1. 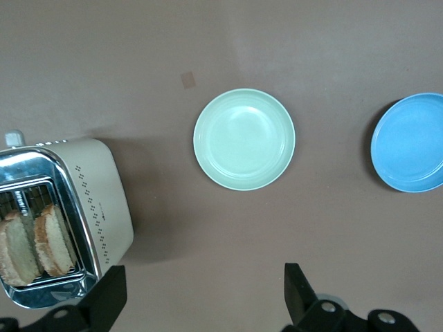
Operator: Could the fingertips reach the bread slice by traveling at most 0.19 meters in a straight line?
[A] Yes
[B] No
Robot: B
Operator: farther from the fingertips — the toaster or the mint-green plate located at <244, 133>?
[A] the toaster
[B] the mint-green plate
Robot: B
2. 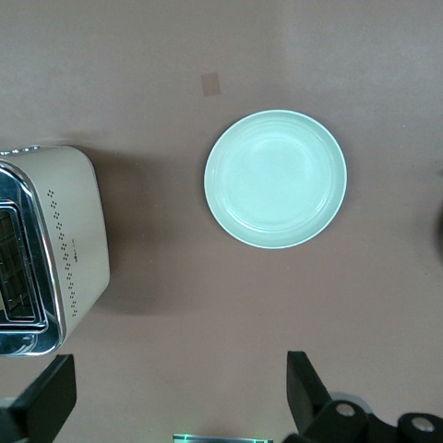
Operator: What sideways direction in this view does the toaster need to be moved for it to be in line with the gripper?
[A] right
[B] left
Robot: A
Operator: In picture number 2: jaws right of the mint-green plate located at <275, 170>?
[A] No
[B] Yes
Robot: A
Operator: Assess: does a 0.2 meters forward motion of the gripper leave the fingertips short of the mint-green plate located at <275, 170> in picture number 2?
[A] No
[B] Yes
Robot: B
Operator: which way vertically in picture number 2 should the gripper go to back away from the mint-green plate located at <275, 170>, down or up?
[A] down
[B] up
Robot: A
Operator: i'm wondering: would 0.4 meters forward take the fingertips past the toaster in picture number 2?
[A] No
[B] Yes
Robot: B
